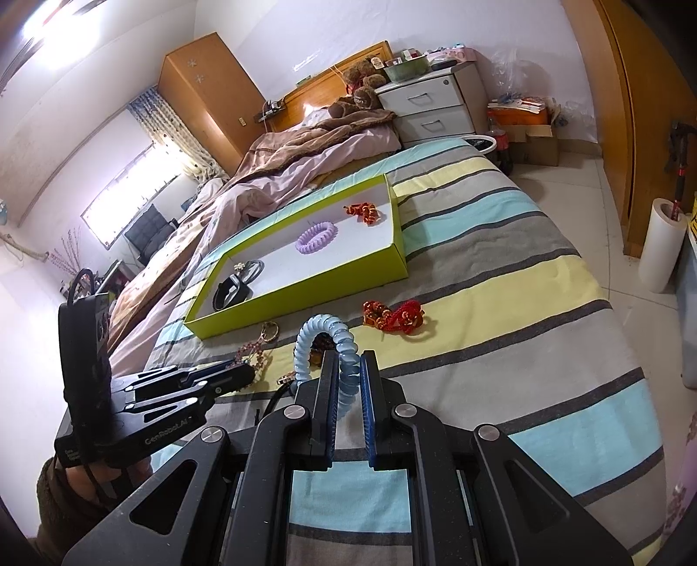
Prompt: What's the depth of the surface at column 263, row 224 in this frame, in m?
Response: 0.476 metres

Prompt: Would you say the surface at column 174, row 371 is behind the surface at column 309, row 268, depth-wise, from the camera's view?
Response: No

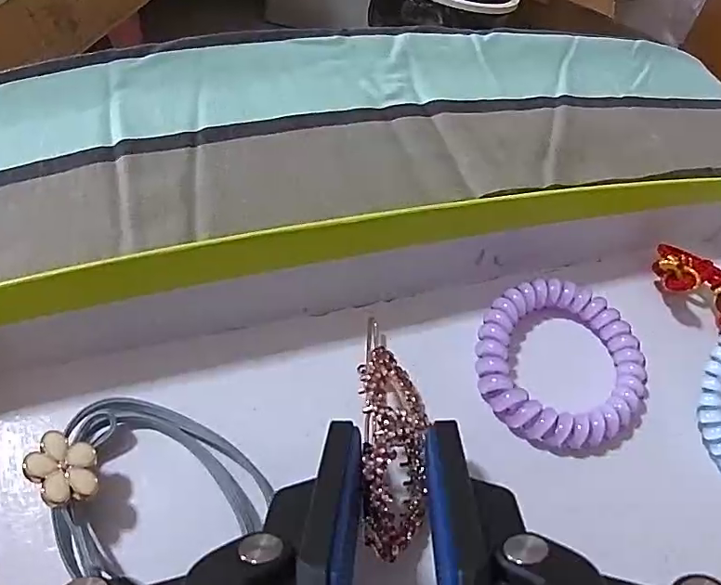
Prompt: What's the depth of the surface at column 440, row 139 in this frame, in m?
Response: 0.204 metres

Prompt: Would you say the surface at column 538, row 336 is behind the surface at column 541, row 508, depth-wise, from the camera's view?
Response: Yes

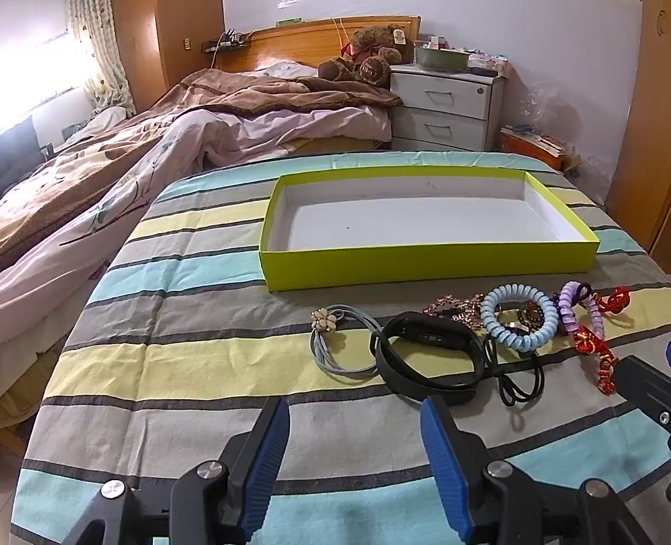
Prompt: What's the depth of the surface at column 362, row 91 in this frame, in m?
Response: 1.232 metres

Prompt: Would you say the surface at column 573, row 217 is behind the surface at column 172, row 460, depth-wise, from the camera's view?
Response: Yes

